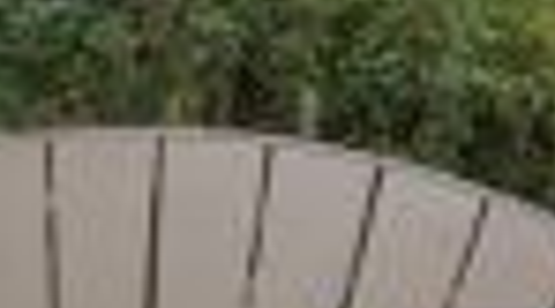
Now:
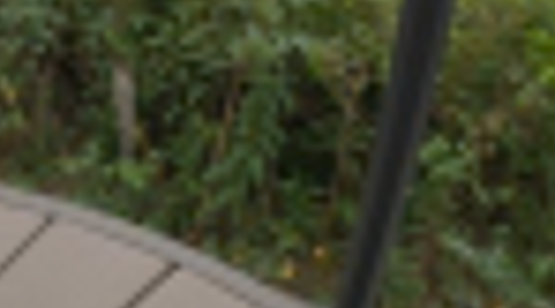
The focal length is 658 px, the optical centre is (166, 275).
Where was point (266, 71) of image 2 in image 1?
[453, 101]
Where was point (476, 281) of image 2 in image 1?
out of view
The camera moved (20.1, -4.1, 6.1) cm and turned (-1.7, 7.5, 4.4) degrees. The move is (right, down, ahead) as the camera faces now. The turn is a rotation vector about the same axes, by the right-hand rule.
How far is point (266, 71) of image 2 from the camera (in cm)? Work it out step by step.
Same point in image 1: (453, 101)
Lens distortion: too large to triangulate
Depth: about 125.1 cm
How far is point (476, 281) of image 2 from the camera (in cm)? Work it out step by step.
Same point in image 1: out of view, so can't triangulate
Depth: about 129.7 cm
